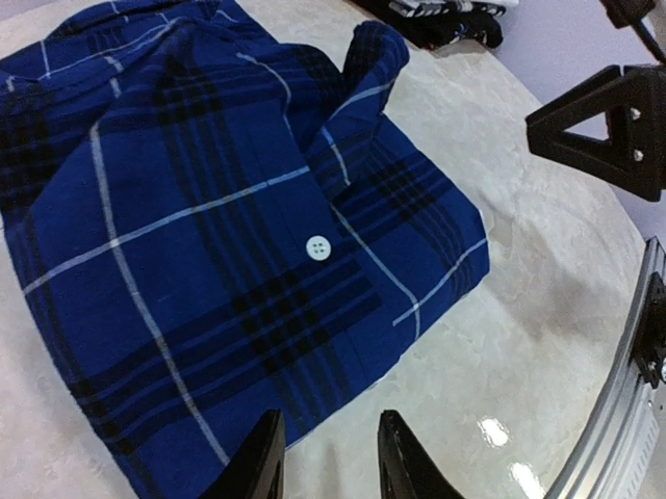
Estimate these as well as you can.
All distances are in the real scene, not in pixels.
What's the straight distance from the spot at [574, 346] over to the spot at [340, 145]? 278mm
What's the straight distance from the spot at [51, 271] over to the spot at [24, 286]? 19mm
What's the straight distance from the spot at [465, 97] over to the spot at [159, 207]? 387mm
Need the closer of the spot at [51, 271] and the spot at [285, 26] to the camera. The spot at [51, 271]
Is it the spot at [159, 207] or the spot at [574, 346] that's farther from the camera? The spot at [574, 346]
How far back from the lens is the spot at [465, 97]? 392mm
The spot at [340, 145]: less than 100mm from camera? No
